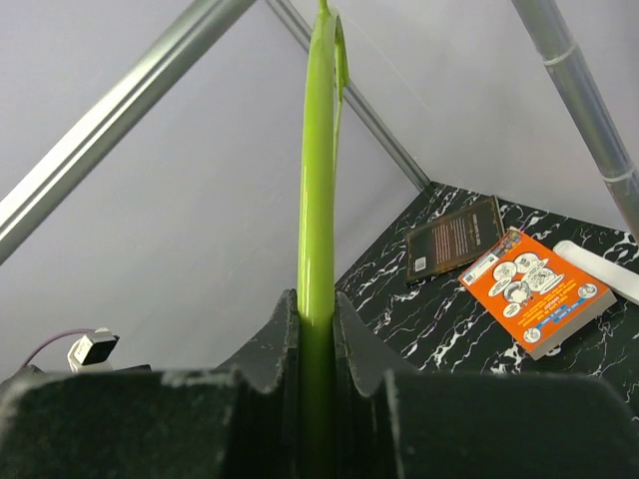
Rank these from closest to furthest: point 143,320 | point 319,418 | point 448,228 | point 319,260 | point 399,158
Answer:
point 319,418 → point 319,260 → point 448,228 → point 143,320 → point 399,158

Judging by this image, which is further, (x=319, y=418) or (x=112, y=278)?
(x=112, y=278)

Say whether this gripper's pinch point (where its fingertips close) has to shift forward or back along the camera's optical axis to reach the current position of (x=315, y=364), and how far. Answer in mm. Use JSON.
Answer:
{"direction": "back", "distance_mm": 44}

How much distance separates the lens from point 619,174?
31.7 centimetres

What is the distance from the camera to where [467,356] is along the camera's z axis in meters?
0.606

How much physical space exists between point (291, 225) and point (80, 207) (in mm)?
446

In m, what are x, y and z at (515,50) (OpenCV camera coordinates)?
(0.220, -0.221, 0.442)

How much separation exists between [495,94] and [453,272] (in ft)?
1.106

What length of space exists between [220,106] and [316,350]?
806 millimetres

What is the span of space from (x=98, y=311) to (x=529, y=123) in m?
0.904

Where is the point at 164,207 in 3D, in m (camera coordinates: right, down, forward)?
(-0.343, -0.079, 0.840)

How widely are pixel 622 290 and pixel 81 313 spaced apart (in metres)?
0.984

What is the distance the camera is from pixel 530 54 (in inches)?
16.93

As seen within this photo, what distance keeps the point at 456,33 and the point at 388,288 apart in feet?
1.668

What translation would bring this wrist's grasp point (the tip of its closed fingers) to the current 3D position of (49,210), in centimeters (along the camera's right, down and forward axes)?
(-14.2, -3.7, 5.4)

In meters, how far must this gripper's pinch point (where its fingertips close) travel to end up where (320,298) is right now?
0.035

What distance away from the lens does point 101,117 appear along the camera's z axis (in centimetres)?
19.3

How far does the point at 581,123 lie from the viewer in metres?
0.297

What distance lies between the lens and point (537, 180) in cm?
62.7

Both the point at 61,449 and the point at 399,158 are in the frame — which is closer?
the point at 61,449

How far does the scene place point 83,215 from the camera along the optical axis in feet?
2.606

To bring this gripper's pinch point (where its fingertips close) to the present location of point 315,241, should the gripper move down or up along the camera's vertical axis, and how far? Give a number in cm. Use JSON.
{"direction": "up", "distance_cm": 2.0}

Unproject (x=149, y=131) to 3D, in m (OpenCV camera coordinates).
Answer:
(-0.353, -0.228, 0.787)

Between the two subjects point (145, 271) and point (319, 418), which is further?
point (145, 271)

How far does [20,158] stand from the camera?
73.1cm

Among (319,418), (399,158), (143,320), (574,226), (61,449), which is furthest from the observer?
(399,158)

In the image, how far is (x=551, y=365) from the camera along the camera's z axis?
1.684 ft
